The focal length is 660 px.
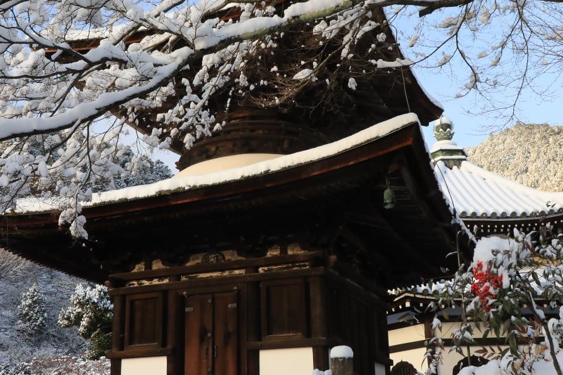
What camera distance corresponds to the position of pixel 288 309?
799 centimetres

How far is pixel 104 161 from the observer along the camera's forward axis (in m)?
7.74

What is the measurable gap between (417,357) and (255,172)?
11621 millimetres

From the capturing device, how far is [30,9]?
5250 millimetres

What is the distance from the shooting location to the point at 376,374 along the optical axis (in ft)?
31.4

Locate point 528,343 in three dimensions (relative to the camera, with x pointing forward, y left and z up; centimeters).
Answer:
(376, -139, -87)

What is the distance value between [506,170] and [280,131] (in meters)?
64.4

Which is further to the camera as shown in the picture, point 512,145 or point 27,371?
point 512,145

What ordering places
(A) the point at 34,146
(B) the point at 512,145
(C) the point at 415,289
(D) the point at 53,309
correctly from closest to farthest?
1. (A) the point at 34,146
2. (C) the point at 415,289
3. (D) the point at 53,309
4. (B) the point at 512,145

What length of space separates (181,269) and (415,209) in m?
3.13

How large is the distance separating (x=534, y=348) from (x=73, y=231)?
183 inches

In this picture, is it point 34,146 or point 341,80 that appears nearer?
point 34,146

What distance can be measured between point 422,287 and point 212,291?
7922 millimetres

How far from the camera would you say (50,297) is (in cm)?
4392

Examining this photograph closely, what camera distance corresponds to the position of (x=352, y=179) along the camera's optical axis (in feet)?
22.9

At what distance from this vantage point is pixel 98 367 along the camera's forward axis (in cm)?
2478

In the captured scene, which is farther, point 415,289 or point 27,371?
point 27,371

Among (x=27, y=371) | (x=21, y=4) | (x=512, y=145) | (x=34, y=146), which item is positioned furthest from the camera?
(x=512, y=145)

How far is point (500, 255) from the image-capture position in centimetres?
356

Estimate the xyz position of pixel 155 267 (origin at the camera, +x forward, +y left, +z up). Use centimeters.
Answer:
(893, 169, -107)

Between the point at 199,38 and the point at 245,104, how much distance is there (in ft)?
12.7

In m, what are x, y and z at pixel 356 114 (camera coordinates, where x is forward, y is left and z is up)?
(10.42, -1.18, 1.17)

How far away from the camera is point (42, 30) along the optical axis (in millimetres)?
5865
